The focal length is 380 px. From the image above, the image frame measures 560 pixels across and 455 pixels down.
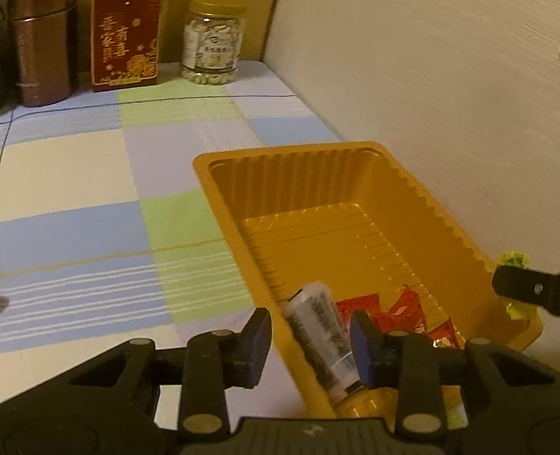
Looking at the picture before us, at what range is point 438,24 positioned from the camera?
0.340 m

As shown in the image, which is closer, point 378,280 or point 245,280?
point 245,280

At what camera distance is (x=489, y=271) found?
0.292 metres

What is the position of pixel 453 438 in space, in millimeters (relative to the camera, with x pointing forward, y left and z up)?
(54, -30, -38)

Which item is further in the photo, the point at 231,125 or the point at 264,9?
the point at 264,9

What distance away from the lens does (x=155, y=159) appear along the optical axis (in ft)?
1.371

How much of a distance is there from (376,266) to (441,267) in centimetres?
6.5

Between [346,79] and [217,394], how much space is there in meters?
0.501

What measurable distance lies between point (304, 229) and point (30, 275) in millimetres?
268

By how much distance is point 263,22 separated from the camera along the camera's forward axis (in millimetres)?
643

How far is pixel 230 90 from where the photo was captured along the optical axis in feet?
1.892

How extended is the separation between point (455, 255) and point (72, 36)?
0.579 metres

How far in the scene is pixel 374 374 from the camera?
0.097m

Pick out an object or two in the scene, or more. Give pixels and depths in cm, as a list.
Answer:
- ribbed orange plastic tray (362, 208): 41.9 cm

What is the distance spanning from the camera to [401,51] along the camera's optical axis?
39.7 centimetres

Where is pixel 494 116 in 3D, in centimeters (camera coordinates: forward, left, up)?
(31.0, -20.6, 10.9)

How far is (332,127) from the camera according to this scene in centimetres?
54.7

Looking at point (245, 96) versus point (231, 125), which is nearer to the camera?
point (231, 125)
